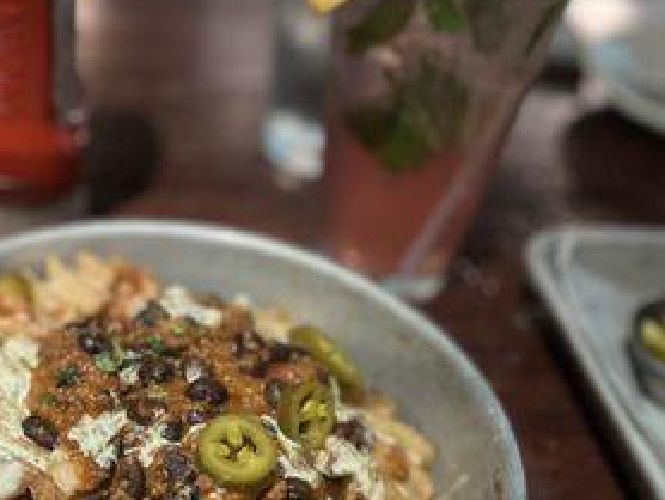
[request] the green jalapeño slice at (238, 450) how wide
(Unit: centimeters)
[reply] ~2.4 cm
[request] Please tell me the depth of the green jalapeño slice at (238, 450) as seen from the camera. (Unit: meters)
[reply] ~0.485 m
